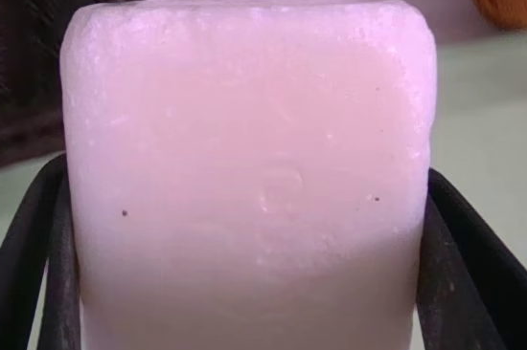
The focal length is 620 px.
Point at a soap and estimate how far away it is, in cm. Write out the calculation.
Location: (250, 227)
Opposite edges: (75, 231), (422, 226)
Apparent span = sqrt((422 - 75)^2 + (231 - 226)^2) = 347 px
True span: about 6.4 cm
Depth = focal length * true span / apparent span = 620 * 6.4 / 347 = 11.4 cm
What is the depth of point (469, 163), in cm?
37.6
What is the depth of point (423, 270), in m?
0.115
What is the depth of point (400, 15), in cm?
10.3
